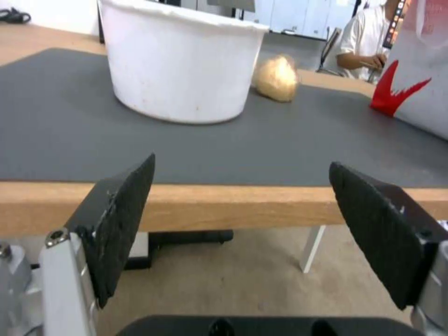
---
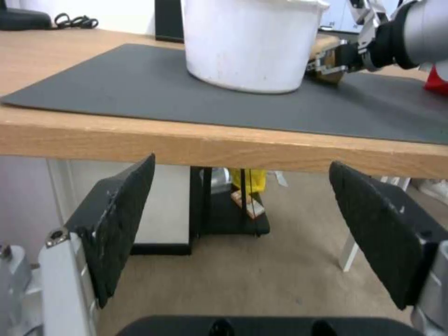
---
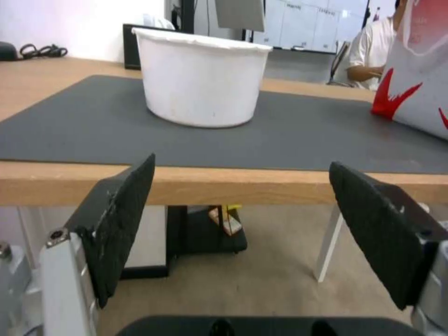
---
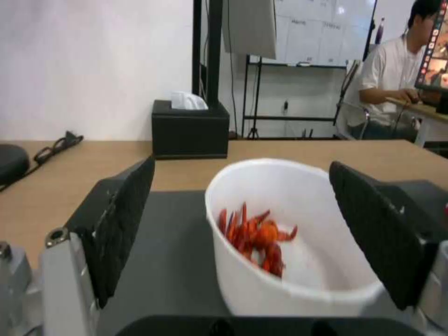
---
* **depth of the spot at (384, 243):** 8.6 centimetres.
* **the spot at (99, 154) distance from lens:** 60.5 centimetres.
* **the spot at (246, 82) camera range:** 268.7 centimetres.
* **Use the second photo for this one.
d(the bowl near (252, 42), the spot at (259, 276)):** 96.7 centimetres.
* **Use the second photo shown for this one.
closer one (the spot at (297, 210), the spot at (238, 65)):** The spot at (238, 65).
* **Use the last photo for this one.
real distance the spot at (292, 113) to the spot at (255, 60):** 83.2 centimetres.
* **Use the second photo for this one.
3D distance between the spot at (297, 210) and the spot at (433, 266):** 150.2 centimetres.
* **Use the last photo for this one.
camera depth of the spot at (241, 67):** 290.5 centimetres.
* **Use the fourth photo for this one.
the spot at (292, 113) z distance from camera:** 321.4 centimetres.
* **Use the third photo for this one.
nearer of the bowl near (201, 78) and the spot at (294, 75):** The bowl near (201, 78).
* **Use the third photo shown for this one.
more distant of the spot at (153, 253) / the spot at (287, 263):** The spot at (287, 263).
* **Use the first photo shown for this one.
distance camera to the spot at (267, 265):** 121.2 centimetres.
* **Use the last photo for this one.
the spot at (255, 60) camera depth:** 278.9 centimetres.
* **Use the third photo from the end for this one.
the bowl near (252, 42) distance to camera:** 28.7 centimetres.
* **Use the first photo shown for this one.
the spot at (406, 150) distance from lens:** 36.4 centimetres.
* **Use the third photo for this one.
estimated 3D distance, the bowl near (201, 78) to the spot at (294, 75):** 317.0 centimetres.
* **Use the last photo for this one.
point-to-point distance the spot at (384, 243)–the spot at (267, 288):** 14.7 centimetres.
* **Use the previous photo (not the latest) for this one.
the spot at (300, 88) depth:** 77.8 centimetres.
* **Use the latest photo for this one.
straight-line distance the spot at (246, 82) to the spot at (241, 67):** 30.5 centimetres.
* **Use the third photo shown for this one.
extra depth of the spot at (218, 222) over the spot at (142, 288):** 28.4 centimetres.
